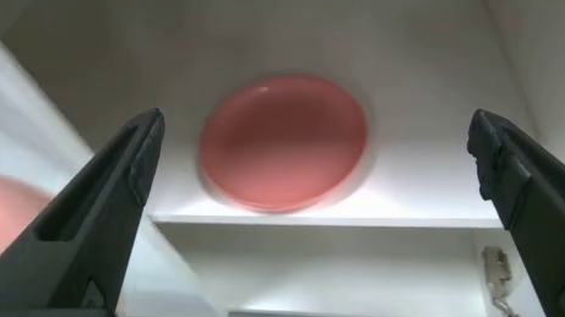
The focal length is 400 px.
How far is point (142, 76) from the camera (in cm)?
50.3
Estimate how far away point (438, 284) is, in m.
0.564
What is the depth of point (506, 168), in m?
0.105
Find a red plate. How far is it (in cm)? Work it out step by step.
Location: (283, 138)
Opposite edges: (221, 192), (346, 92)
Size in the image = sqrt((346 - 221)^2 + (192 - 92)^2) = 160 px
Real size ≈ 15.7 cm
Depth = focal length * real size / size in the image = 400 * 15.7 / 160 = 39.2 cm
